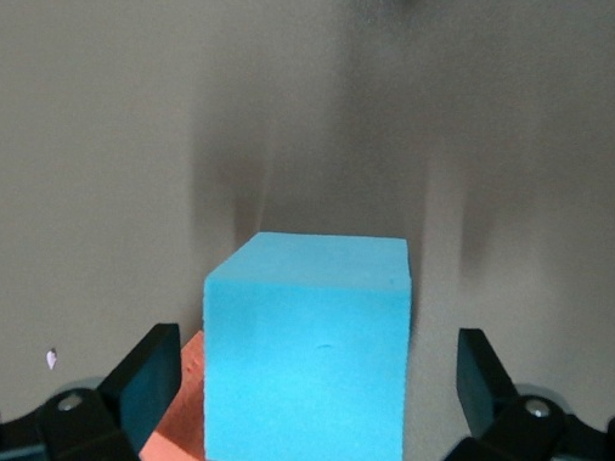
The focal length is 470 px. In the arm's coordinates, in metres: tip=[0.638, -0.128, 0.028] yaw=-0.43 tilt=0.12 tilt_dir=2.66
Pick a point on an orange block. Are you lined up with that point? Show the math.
Orange block: at (176, 439)
Spot straight below the gripper: (319, 352)
Gap right in the image ≈ -0.043 m
Gap up in the image ≈ -0.021 m
Image right, in the arm's axes = (cos(yaw), sin(yaw)) = (cos(-0.43), sin(-0.43)) = (0.909, -0.417)
Image up, in the arm's axes = (-sin(yaw), cos(yaw)) = (0.417, 0.909)
Move = gap right * image right + gap up * image up = -0.043 * (0.909, -0.417) + (-0.021) * (0.417, 0.909) = (-0.048, -0.001) m
New position = tip + move = (0.638, -0.128) + (-0.048, -0.001) = (0.590, -0.129) m
Length of the move = sqrt((-0.048)^2 + (-0.001)^2) = 0.048 m
Lined up (within 0.02 m)? 0.048 >= 0.02, so no
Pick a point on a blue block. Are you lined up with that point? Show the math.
Blue block: at (309, 311)
Spot straight below the gripper: (319, 352)
Gap right in the image ≈ 0.003 m
Gap up in the image ≈ 0.025 m
Image right, in the arm's axes = (cos(yaw), sin(yaw)) = (cos(-0.43), sin(-0.43)) = (0.909, -0.417)
Image up, in the arm's axes = (-sin(yaw), cos(yaw)) = (0.417, 0.909)
Move = gap right * image right + gap up * image up = 0.003 * (0.909, -0.417) + 0.025 * (0.417, 0.909) = (0.013, 0.021) m
New position = tip + move = (0.638, -0.128) + (0.013, 0.021) = (0.651, -0.107) m
Length of the move = sqrt(0.013^2 + 0.021^2) = 0.025 m
Lined up (within 0.02 m)? 0.025 >= 0.02, so no
